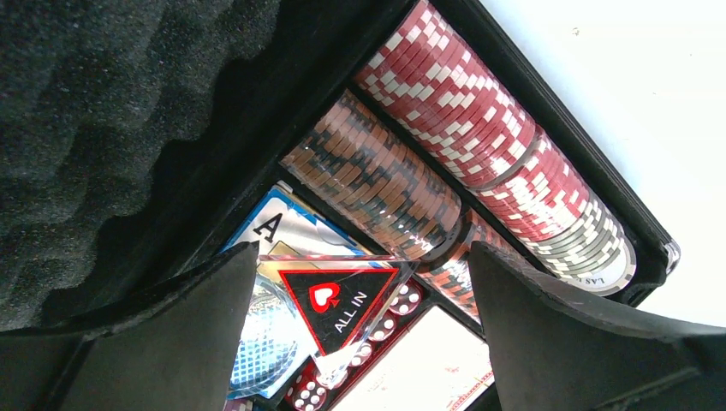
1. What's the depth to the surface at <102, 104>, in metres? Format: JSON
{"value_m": 0.083}
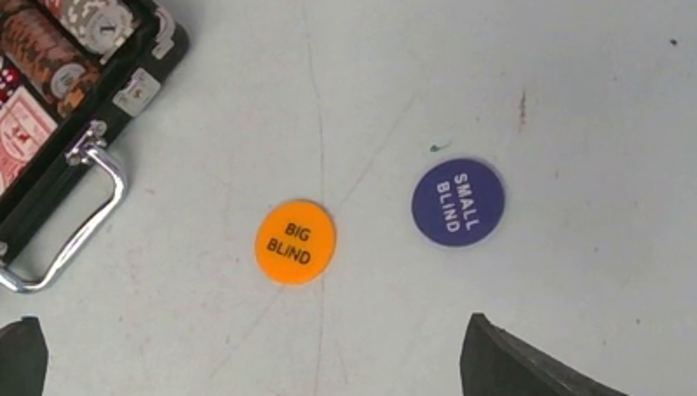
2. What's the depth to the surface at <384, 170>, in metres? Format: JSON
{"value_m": 0.426}
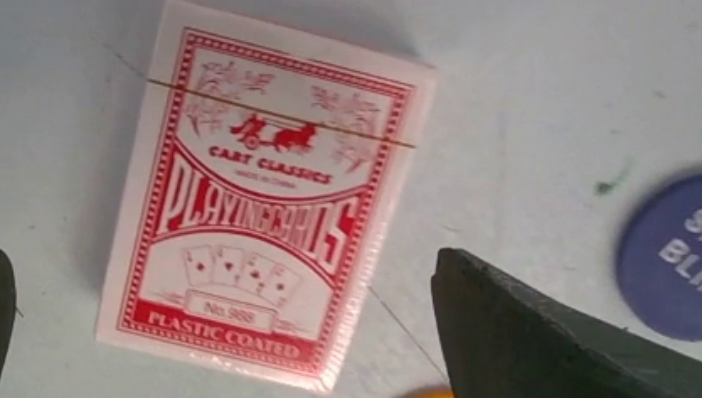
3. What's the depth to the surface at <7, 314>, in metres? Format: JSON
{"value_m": 0.135}
